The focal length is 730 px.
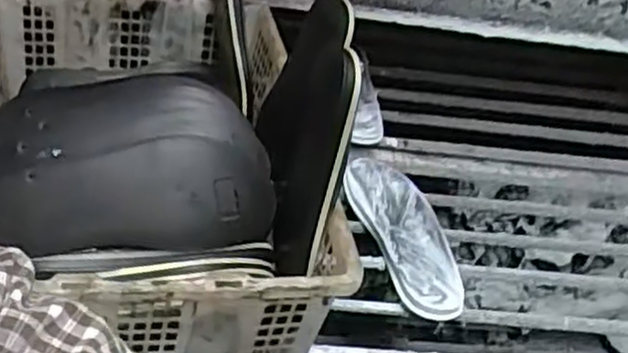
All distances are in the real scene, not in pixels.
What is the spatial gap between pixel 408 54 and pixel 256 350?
0.765 m

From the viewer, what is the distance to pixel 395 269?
2.942ft

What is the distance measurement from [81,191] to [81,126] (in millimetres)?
77

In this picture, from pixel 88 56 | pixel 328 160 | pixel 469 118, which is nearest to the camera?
pixel 328 160

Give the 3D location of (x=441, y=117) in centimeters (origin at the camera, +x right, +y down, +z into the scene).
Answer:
(20.6, -9.7, 122.9)

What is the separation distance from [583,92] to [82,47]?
2.957 feet

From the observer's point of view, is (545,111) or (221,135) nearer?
(221,135)

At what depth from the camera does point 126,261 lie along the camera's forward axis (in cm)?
66.7

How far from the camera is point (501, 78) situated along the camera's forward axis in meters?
1.350

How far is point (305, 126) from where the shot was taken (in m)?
0.749

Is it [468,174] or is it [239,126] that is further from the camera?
[468,174]

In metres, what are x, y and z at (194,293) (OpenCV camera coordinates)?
(-0.094, 0.092, 0.572)

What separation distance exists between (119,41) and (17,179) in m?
0.351

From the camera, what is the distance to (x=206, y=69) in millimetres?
969

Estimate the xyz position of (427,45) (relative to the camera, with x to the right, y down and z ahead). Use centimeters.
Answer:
(20.0, -23.4, 132.6)

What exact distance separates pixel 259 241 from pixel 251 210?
0.034 metres

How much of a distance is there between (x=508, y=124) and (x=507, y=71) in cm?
14.1

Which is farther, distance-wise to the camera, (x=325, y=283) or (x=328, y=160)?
(x=328, y=160)

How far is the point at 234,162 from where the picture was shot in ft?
2.273

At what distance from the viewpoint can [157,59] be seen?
95.9cm

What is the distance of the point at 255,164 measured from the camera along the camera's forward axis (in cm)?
70.3

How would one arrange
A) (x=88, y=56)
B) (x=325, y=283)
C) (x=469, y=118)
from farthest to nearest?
1. (x=469, y=118)
2. (x=88, y=56)
3. (x=325, y=283)

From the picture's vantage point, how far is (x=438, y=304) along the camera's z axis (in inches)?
34.22
